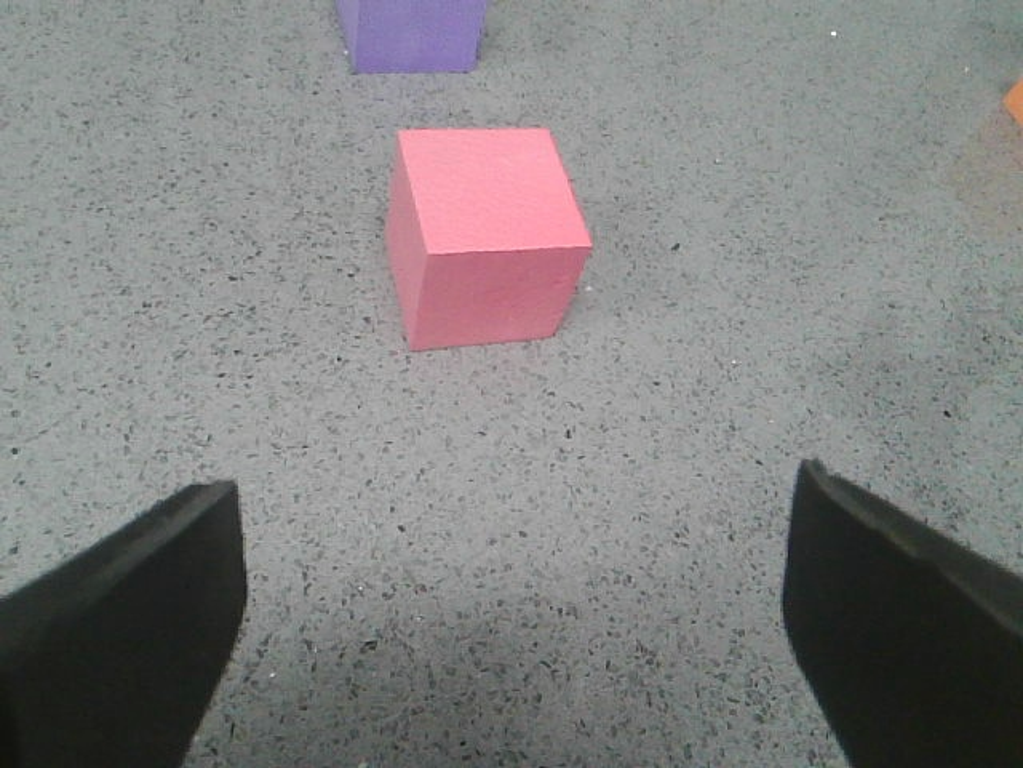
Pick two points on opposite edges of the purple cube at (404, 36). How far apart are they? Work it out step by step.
Physical span ≈ 6.5 cm
Opposite edges: (344, 36), (480, 36)
Span in pixels = 480 - 344 = 136 px
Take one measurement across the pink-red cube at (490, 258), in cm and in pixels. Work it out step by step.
Physical span ≈ 8.1 cm
Opposite edges: (478, 129), (499, 342)
Span in pixels = sqrt((499 - 478)^2 + (342 - 129)^2) = 214 px
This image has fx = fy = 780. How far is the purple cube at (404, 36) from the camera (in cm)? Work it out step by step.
Distance from the camera = focal length * physical span / span in pixels = 780 * 6.5 / 136 = 37.3 cm
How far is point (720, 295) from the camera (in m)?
0.351
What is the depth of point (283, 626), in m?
0.238
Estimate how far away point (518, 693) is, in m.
0.240
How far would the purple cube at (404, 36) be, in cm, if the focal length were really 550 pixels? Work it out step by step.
Distance from the camera = focal length * physical span / span in pixels = 550 * 6.5 / 136 = 26.3 cm
